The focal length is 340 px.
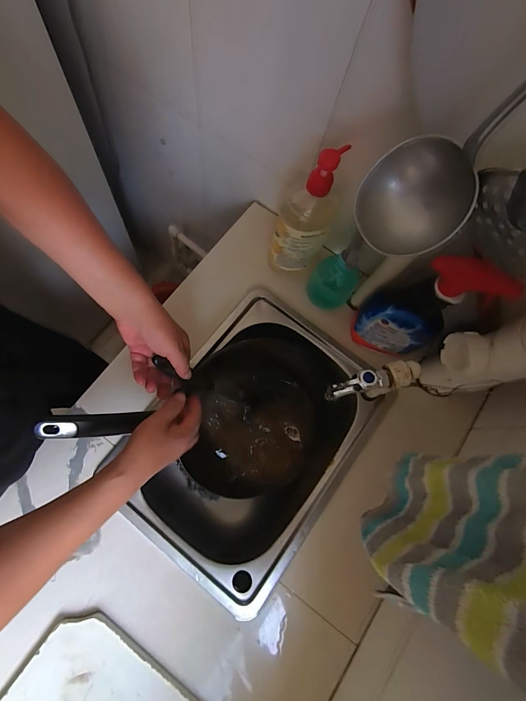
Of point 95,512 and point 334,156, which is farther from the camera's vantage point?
point 334,156

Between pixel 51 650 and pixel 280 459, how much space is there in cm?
45.1

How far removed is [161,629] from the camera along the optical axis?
51.6 cm

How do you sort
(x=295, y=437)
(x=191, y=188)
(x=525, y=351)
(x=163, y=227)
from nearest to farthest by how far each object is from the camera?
1. (x=525, y=351)
2. (x=295, y=437)
3. (x=191, y=188)
4. (x=163, y=227)

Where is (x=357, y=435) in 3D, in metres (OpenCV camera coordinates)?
(0.162, 0.149, 0.628)

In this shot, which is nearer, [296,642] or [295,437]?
[296,642]

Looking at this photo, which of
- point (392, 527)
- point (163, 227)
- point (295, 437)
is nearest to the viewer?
point (392, 527)

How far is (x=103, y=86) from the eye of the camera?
2.575 ft

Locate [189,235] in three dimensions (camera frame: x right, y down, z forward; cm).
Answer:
(-24.5, -37.6, 106.8)

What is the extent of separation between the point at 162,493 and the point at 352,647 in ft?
1.286

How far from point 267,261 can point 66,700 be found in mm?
758

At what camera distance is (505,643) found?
8.68 inches

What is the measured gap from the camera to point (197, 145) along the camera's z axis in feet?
2.376

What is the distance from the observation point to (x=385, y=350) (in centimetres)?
64.1

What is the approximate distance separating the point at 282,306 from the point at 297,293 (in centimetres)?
4.2

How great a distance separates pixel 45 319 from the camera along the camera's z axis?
85.8cm

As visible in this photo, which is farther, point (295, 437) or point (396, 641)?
point (295, 437)

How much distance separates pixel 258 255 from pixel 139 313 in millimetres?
331

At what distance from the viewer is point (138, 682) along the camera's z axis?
48.7cm

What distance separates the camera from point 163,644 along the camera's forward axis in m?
0.510

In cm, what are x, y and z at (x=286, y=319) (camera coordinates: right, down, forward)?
(4.0, -6.3, 66.8)

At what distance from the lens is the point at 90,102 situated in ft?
2.759

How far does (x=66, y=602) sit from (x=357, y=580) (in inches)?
17.57
